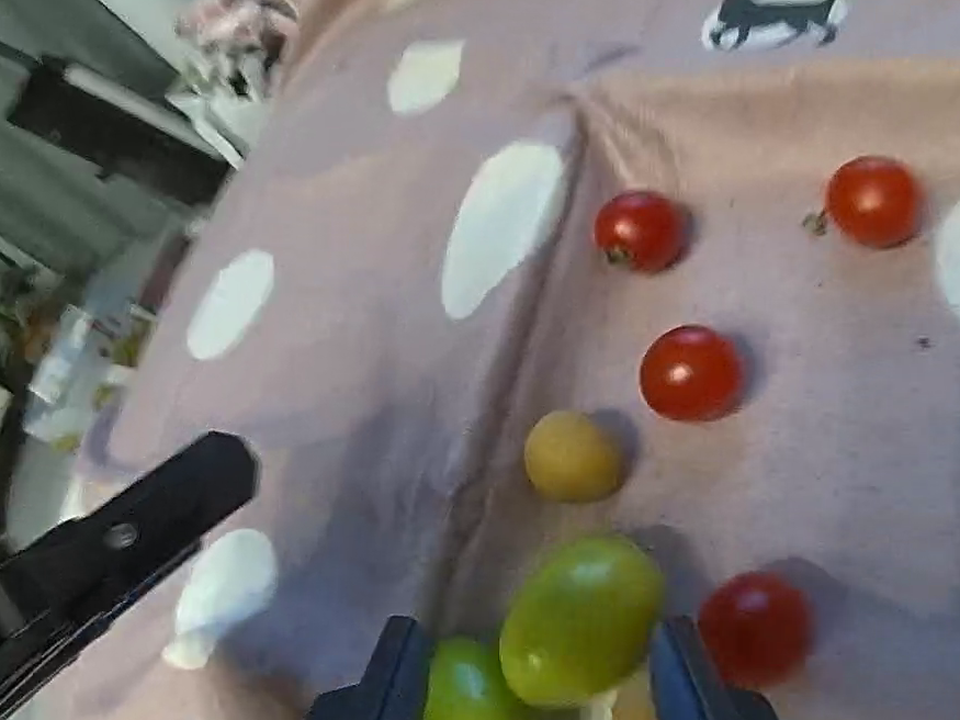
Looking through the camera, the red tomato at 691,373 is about 7 inches away.
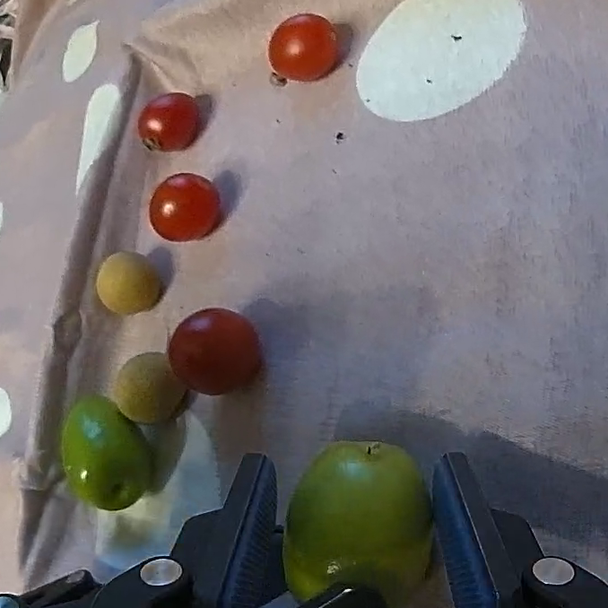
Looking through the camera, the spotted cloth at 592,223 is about 5 inches away.
